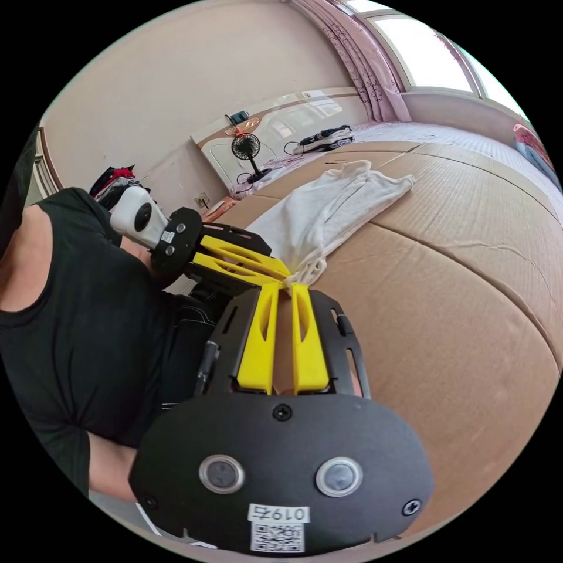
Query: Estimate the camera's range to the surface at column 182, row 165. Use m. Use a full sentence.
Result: Relative to the camera, the surface at column 182, row 165 sits at a depth of 1.374 m.
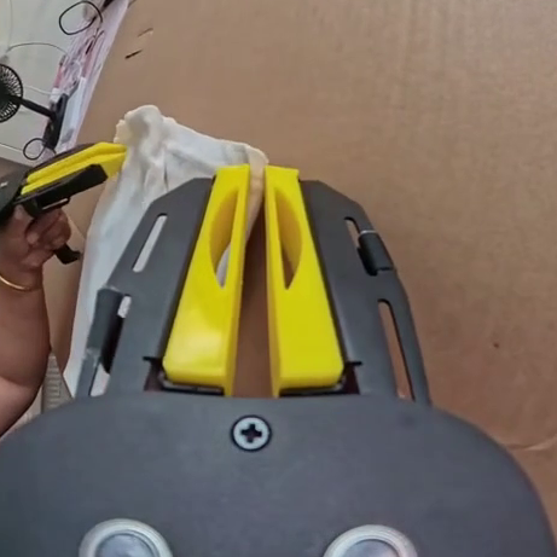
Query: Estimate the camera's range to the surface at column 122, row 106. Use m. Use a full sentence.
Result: Relative to the camera, the surface at column 122, row 106 sits at a depth of 0.613 m.
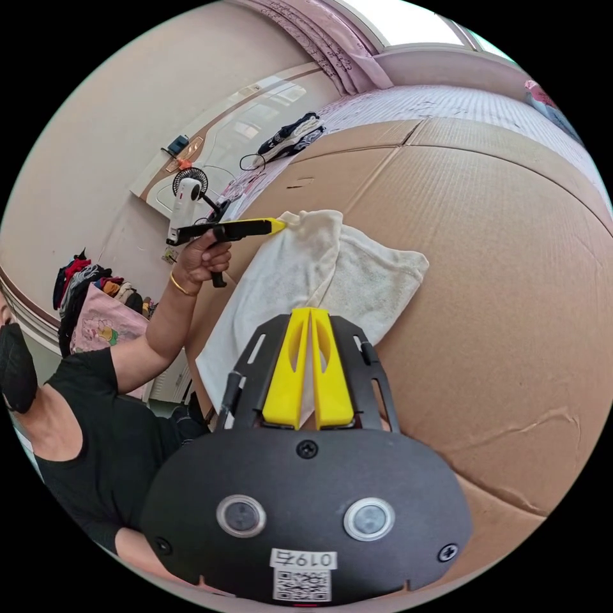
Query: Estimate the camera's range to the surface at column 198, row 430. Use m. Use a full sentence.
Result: Relative to the camera, the surface at column 198, row 430 sits at a depth of 0.473 m.
